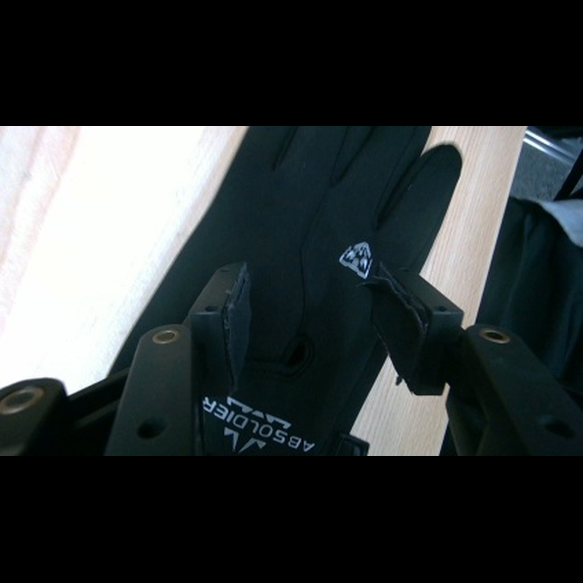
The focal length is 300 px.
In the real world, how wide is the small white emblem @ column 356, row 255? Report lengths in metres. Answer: 0.014 m.
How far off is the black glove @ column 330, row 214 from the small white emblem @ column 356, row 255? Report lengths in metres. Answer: 0.024 m.
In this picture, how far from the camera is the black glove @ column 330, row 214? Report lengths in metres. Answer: 0.146 m.
